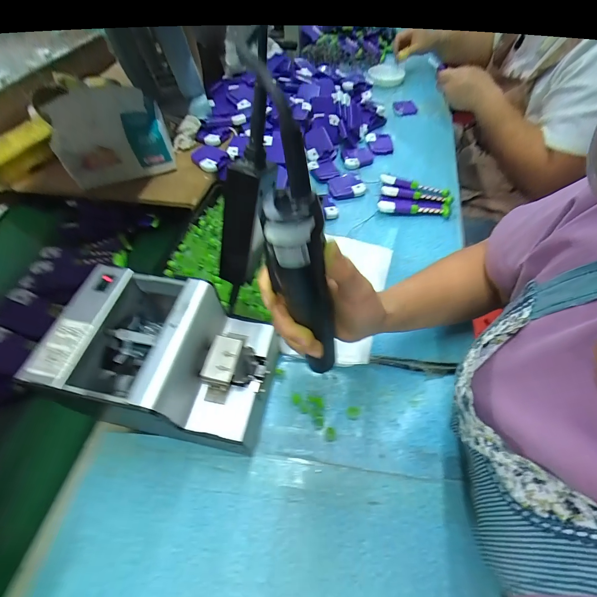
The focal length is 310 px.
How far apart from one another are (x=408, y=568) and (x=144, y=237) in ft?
1.940

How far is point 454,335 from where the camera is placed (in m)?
0.425

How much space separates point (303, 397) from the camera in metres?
0.375

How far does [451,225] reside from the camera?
54.4cm

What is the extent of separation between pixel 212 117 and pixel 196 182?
222mm

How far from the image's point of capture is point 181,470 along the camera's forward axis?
13.48 inches

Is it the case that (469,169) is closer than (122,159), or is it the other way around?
(122,159)

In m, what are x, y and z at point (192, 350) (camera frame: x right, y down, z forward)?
(-0.105, 0.051, 0.313)

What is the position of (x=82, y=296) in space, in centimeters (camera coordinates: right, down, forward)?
(-20.4, -0.2, 29.8)

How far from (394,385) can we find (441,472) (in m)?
0.099

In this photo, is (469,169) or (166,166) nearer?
(166,166)

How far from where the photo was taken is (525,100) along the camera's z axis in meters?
0.657

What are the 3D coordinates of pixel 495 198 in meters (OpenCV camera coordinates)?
(0.522, -0.264, 0.832)

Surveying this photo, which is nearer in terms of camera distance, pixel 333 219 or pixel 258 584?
pixel 258 584

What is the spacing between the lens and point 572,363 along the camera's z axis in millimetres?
195

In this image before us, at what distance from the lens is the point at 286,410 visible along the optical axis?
1.226 ft

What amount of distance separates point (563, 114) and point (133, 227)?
34.01 inches

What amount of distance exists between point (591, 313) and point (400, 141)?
2.349ft

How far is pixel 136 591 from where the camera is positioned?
0.288 metres

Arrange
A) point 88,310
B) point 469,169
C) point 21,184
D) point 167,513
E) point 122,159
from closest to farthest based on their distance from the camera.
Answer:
point 88,310 → point 167,513 → point 122,159 → point 21,184 → point 469,169

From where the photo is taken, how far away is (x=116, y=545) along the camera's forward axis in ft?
1.012

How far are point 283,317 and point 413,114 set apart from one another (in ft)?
2.725

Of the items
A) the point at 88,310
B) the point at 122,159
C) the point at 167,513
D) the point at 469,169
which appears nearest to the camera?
the point at 88,310
